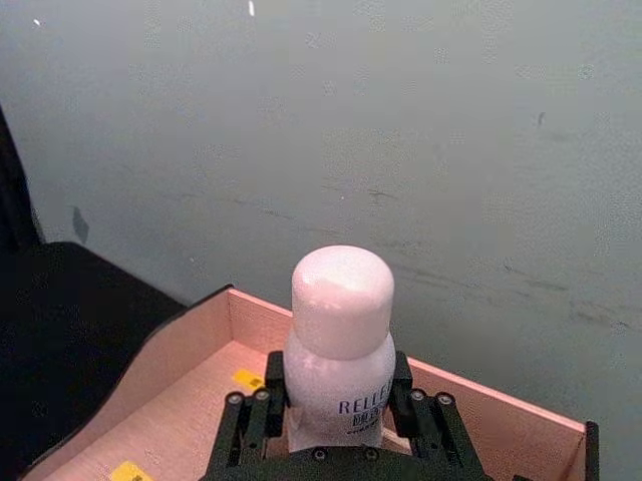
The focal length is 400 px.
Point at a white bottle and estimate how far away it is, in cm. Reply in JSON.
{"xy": [339, 346], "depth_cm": 12.3}
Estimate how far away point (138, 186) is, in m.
0.55
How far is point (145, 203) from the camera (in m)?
0.55
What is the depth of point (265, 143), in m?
0.38
